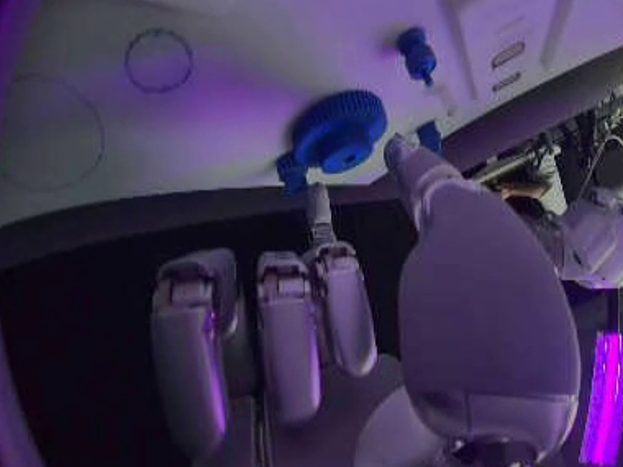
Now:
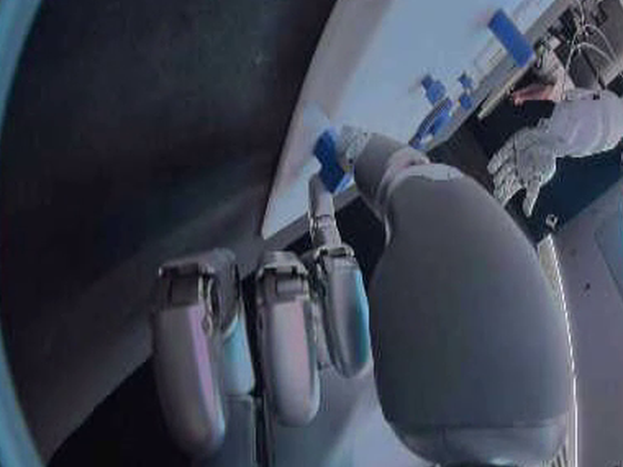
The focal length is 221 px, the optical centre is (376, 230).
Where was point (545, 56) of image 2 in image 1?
[544, 158]
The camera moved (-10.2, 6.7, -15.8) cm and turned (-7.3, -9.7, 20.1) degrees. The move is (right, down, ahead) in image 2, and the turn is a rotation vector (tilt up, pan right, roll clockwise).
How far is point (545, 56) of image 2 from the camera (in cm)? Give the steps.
Match in image 1: (544, 158)
Lens distortion: too large to triangulate
Depth by eye ≈ 101.1 cm
